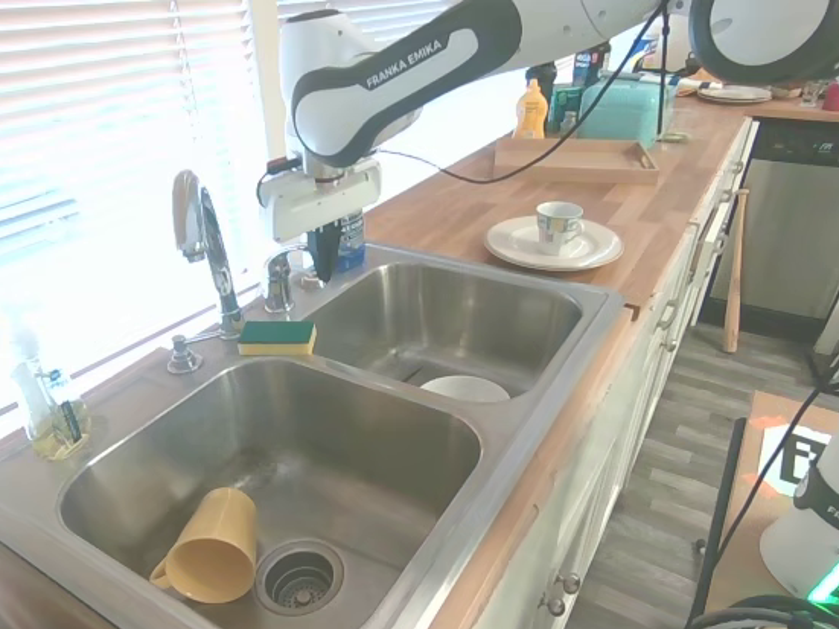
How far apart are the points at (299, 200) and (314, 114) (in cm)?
17.9
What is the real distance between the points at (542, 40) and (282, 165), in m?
0.347
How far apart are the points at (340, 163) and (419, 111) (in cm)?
13.4
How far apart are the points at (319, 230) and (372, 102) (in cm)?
26.9
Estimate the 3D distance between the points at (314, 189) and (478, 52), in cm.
31.5
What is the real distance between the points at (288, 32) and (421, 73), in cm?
21.1
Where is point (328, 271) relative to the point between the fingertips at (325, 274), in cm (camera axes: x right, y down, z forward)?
0.6, -0.2, -1.6
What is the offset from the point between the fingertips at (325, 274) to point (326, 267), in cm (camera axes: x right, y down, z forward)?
0.5, -0.8, -2.3
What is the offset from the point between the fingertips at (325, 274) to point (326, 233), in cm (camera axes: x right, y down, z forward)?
0.8, -5.0, -5.5
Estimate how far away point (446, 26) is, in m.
0.530
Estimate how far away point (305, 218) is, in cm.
79.6
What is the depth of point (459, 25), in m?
0.527
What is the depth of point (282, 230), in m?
0.777
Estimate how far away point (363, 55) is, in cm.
66.0
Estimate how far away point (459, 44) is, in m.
0.535
